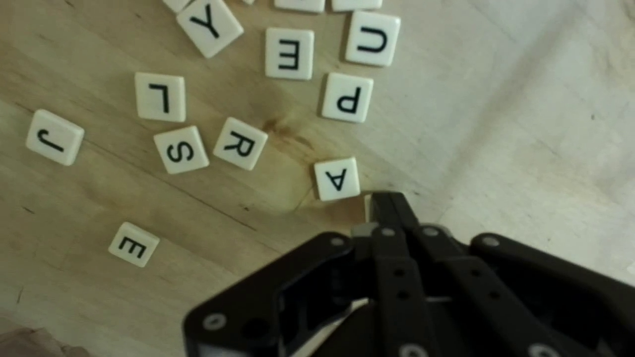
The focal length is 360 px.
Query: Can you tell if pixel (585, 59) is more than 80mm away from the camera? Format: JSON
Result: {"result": true}
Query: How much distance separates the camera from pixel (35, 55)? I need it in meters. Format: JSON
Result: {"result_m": 0.145}
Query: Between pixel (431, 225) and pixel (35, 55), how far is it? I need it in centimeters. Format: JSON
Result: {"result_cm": 16.7}
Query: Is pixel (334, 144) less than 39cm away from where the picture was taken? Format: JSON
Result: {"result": true}
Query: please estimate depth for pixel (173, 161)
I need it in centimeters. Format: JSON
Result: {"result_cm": 15.9}
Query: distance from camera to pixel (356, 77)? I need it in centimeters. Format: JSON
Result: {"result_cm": 14.8}
